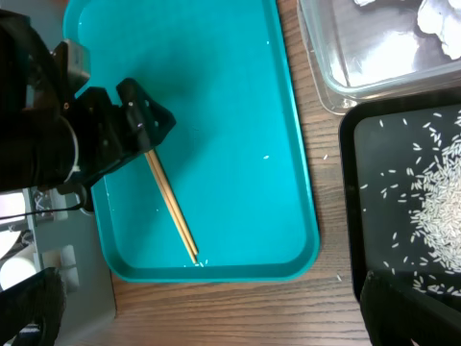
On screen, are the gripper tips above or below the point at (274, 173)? below
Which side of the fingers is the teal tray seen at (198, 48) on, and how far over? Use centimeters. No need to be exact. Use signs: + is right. -2
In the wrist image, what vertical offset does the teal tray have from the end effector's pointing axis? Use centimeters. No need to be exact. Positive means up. 5
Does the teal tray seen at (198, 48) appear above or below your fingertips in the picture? above
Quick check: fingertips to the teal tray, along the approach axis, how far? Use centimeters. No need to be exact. 32
